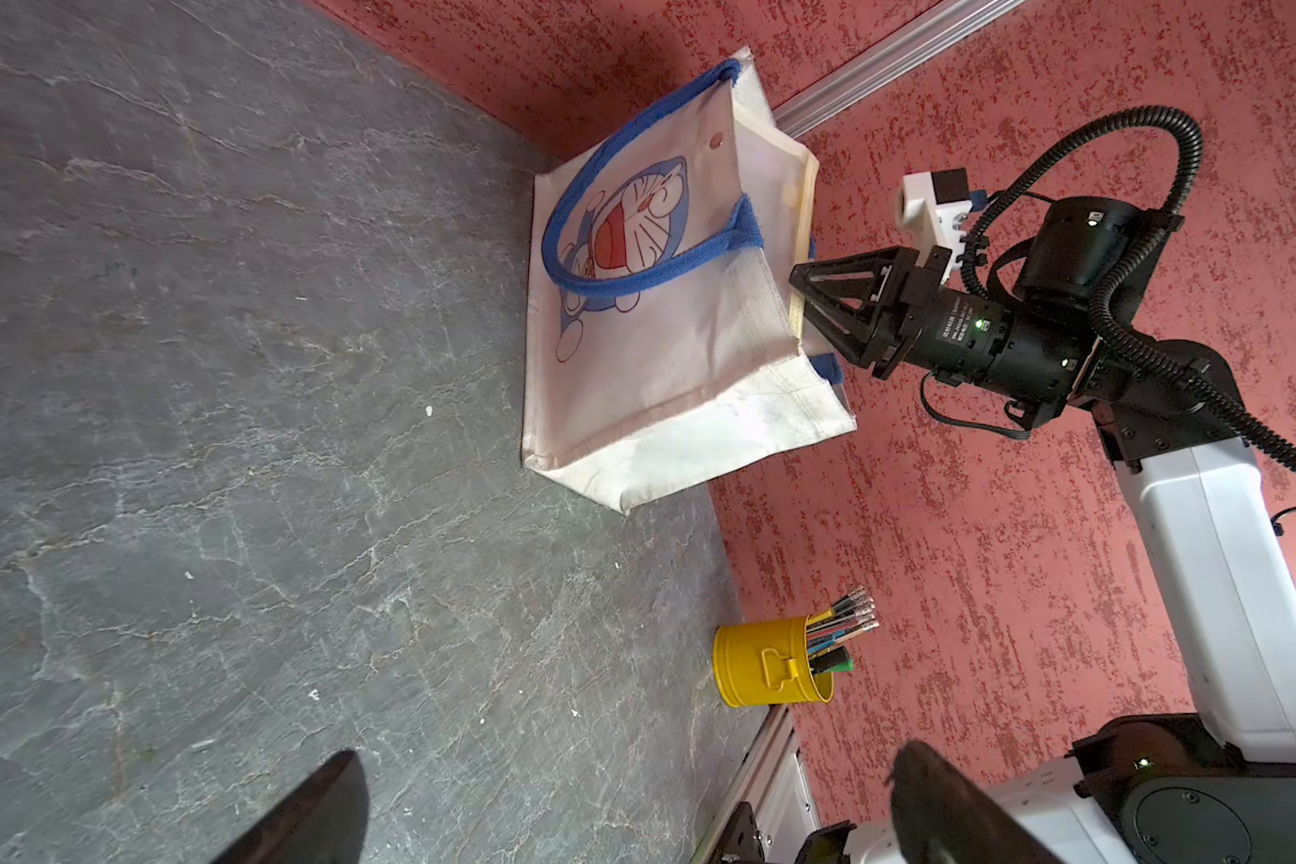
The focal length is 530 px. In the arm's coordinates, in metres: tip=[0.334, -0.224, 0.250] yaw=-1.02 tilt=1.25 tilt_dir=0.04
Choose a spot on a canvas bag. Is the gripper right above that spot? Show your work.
Canvas bag: at (659, 345)
Going straight down, the gripper lands at: (140, 783)
Offset right in the picture ≈ 0.174 m
Offset up in the picture ≈ 0.268 m
Picture right, in the arm's axes = (cos(yaw), sin(yaw)) = (cos(-1.02), sin(-1.02)) = (0.523, -0.852)
Picture up, in the arm's axes = (-sin(yaw), cos(yaw)) = (0.852, 0.523)
Move = offset right * picture right + offset up * picture up = 0.174 * (0.523, -0.852) + 0.268 * (0.852, 0.523) = (0.319, -0.008) m
Goal = tip + move = (0.334, -0.224) + (0.319, -0.008) = (0.653, -0.232) m
Distance to move = sqrt(0.319^2 + (-0.008)^2) = 0.319 m
Lined up (within 0.02 m)? 0.319 >= 0.02, so no
